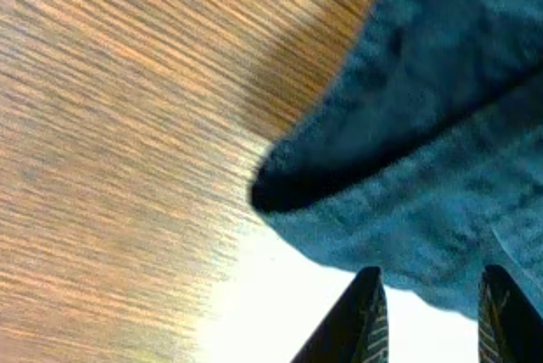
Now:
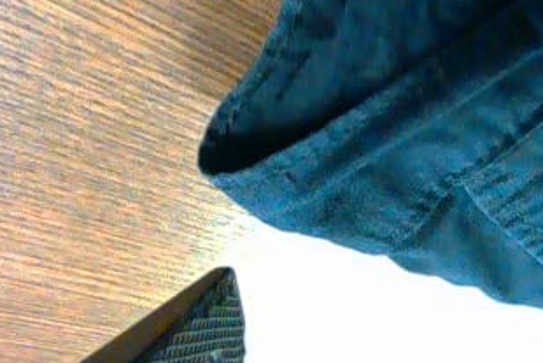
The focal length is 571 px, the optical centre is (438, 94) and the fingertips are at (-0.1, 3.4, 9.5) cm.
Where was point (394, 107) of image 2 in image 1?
[441, 157]
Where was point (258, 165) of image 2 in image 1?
[311, 207]
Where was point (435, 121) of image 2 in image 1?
[475, 171]
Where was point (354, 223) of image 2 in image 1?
[390, 261]
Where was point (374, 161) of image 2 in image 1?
[417, 206]
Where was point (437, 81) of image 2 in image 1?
[480, 134]
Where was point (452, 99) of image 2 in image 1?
[493, 151]
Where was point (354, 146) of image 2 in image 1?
[402, 192]
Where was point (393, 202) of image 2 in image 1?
[427, 243]
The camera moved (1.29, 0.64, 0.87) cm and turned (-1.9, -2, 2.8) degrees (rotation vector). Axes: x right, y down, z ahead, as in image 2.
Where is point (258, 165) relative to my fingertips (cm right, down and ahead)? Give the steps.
Same point in image 1: (311, 207)
Lens distortion: small
Corrected for the turn = (311, 207) rotated by (1.9, 2, -2.8) degrees = (338, 192)
Shift in x = 338 - 258 = 80 px
Pixels from centre = 338 - 438 = -100 px
Depth = (focal length · move right - pixels from centre · move ahead) / shift = (571 · 1.29 - (-100) · 0.87) / 80 = (736.59 - (-87)) / 80 = 823.59 / 80 = 10.3 cm
Right of the camera = (x - centre x) · depth / focal length = (258 - 438) · 10.3 / 571 = -3.2 cm
Down from the camera = (y - centre y) · depth / focal length = (165 - 94) · 10.3 / 571 = 1.3 cm
From the fingertips = (right, down, depth) - fingertips = (-3.2, 1.3, 10.3) - (-0.1, 3.4, 9.5) = (-3.1, -2.1, 0.8) cm
Is that point where the fingertips would close? no
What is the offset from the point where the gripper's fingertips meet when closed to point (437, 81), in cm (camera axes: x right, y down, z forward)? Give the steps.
Same point in image 1: (480, 134)
Lens distortion: small
Corrected for the turn = (480, 134) rotated by (1.9, 2, -2.8) degrees = (501, 113)
Shift in x = 501 - 437 = 64 px
Pixels from centre = 501 - 438 = 63 px
Depth = (focal length · move right - pixels from centre · move ahead) / shift = (571 · 1.29 - 63 · 0.87) / 64 = (736.59 - 54.81) / 64 = 681.78 / 64 = 10.7 cm
Right of the camera = (x - centre x) · depth / focal length = (437 - 438) · 10.7 / 571 = 0.0 cm
Down from the camera = (y - centre y) · depth / focal length = (81 - 94) · 10.7 / 571 = -0.2 cm
From the fingertips = (right, down, depth) - fingertips = (0.0, -0.2, 10.7) - (-0.1, 3.4, 9.5) = (0.1, -3.6, 1.2) cm
Is that point where the fingertips would close? no
